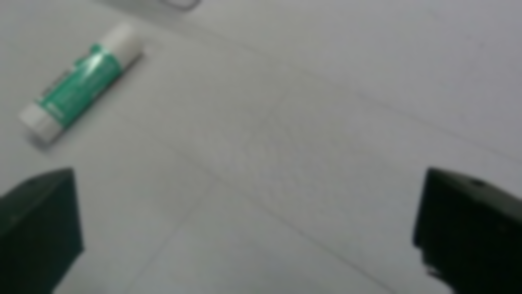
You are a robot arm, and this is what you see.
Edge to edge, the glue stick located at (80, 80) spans 0.024m.
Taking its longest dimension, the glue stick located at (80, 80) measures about 0.097m.
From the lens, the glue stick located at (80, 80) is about 0.221m away.
